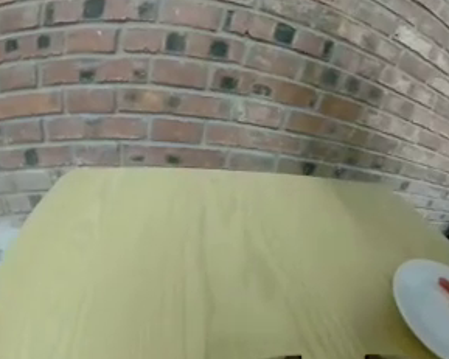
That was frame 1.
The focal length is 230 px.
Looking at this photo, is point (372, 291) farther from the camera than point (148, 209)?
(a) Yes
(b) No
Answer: b
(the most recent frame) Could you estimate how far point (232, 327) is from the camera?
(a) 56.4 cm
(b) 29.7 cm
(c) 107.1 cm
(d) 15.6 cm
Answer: d
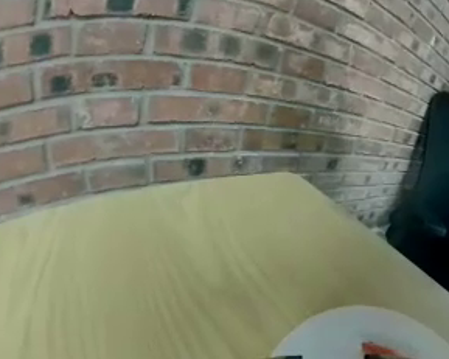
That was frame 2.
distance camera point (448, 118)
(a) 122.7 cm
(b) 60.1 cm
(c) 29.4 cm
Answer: b
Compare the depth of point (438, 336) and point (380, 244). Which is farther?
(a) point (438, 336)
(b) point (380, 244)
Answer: b
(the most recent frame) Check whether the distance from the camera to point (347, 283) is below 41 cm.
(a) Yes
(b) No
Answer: a
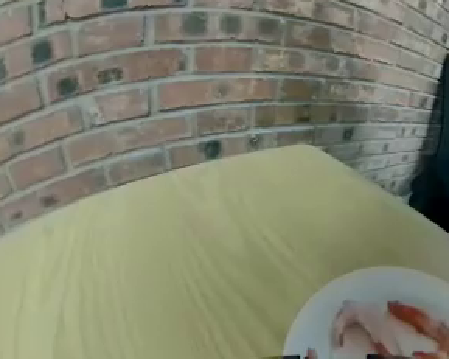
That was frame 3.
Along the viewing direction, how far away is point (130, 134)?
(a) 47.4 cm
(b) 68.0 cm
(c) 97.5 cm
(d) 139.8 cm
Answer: a
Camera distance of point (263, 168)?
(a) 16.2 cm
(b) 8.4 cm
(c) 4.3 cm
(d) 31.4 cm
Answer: d
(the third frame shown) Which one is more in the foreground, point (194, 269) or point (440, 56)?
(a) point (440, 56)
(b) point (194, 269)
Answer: b
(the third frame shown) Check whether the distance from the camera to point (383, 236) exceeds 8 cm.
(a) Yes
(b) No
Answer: a
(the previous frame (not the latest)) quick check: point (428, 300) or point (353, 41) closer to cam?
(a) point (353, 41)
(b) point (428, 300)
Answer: b
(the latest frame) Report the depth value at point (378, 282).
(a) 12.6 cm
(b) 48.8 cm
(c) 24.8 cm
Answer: a
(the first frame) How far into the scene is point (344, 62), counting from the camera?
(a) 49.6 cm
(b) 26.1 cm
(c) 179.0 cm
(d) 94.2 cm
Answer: a
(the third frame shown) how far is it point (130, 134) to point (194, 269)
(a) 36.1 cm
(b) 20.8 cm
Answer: a
